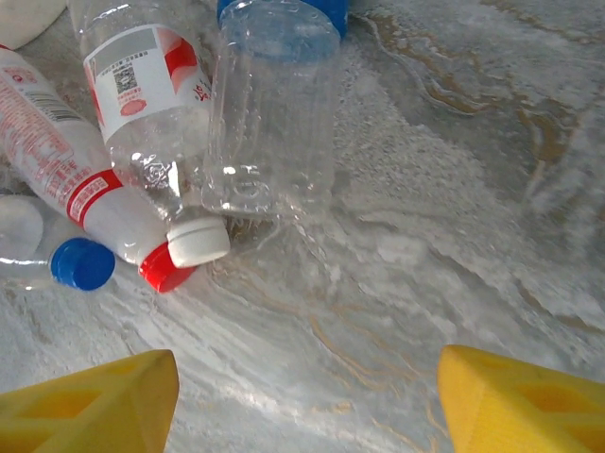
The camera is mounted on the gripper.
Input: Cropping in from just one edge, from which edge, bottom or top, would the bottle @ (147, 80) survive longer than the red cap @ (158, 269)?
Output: Bottom
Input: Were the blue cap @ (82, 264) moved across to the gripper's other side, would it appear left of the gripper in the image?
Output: No
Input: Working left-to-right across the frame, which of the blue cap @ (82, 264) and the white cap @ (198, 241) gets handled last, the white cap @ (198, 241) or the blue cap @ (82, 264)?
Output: The white cap
